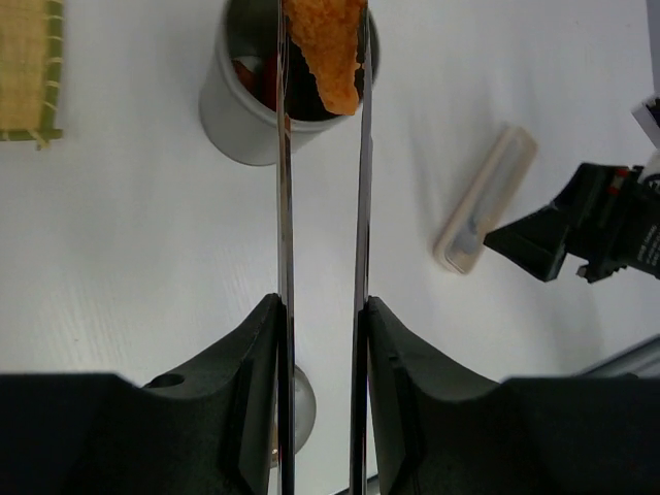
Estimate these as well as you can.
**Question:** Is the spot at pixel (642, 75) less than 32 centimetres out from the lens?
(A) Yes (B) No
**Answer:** (B)

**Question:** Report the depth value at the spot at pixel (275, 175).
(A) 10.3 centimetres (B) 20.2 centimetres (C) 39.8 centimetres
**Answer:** (C)

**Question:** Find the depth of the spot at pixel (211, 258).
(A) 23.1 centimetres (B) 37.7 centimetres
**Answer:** (B)

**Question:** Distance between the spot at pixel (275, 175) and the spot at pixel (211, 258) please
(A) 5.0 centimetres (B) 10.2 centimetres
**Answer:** (B)

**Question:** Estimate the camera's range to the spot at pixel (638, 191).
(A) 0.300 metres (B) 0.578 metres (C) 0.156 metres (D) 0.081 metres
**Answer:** (A)

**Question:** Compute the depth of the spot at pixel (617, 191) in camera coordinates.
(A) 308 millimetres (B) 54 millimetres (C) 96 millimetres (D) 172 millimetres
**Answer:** (A)

